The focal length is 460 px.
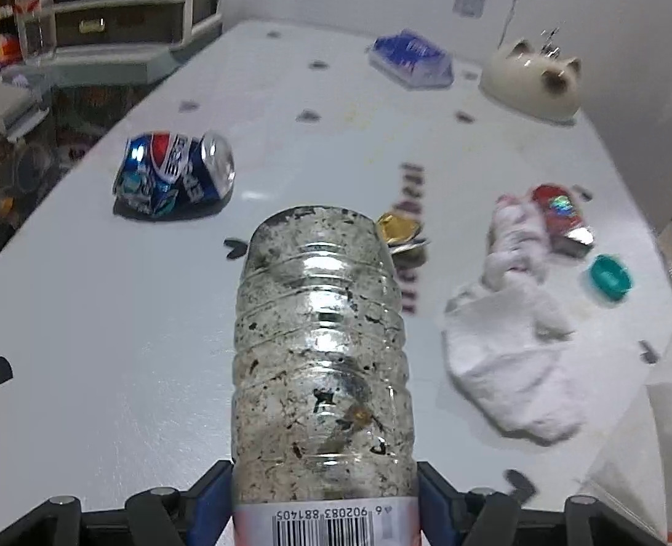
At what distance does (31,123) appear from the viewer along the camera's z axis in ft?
1.850

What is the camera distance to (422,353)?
32.5cm

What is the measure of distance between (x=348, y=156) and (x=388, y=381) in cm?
40.3

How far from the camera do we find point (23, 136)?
0.568 metres

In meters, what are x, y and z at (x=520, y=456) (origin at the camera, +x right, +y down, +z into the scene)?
(0.128, 0.120, 0.277)

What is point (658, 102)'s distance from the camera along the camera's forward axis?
77.5cm

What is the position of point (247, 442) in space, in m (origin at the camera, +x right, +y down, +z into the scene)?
(-0.024, 0.045, 0.115)

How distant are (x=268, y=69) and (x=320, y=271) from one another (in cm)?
60.7

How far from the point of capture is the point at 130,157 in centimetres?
36.3

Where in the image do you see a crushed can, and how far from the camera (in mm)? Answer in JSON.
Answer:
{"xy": [173, 173], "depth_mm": 371}

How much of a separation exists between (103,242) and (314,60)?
49.8 centimetres

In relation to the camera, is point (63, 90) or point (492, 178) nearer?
point (492, 178)

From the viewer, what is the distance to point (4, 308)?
29.6 cm

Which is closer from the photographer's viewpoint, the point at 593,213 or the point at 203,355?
the point at 203,355

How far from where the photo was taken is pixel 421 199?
0.460m

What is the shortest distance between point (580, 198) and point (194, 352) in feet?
1.658

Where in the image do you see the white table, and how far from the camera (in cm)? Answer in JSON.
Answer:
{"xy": [78, 346], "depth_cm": 28.4}

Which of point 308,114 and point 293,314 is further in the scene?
point 308,114

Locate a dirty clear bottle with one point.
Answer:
(321, 359)

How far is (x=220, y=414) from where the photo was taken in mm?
268
